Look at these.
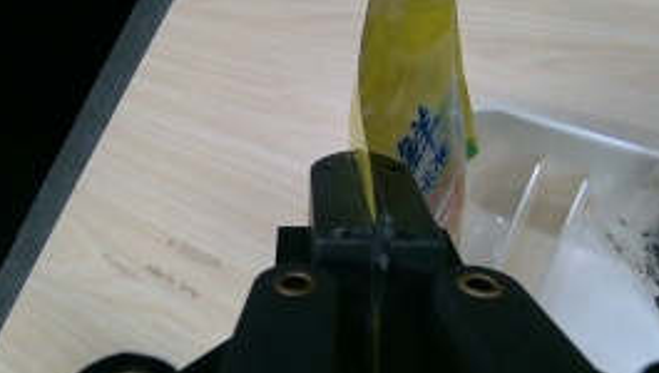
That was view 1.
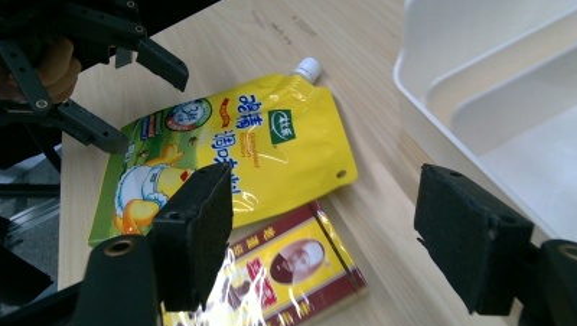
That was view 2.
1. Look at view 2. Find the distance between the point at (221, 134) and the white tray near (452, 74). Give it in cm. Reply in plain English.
About 16.4 centimeters, straight-line.
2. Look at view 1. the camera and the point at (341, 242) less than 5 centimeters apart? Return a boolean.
false
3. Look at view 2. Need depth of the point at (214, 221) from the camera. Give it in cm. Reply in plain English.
It's 7.9 centimeters away.
